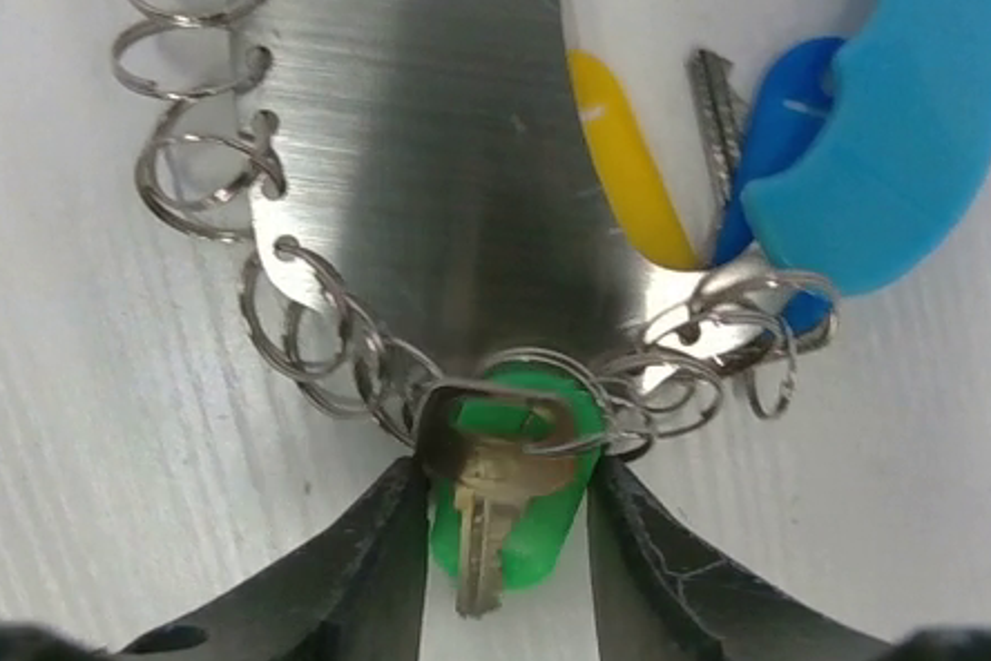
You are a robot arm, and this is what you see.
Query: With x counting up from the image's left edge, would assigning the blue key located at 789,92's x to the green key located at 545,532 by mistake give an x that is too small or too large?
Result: Too large.
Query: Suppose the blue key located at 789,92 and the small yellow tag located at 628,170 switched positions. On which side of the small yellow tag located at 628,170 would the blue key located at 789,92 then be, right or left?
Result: Left.
